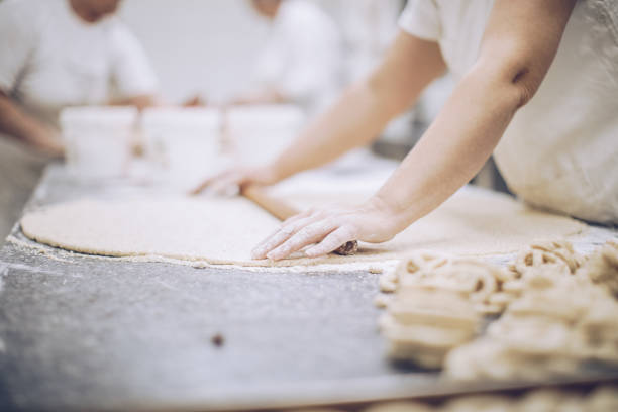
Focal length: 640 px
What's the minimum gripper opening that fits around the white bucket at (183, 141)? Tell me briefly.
roughly 21.9 cm
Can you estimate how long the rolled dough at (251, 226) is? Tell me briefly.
It measures roughly 88.4 cm.
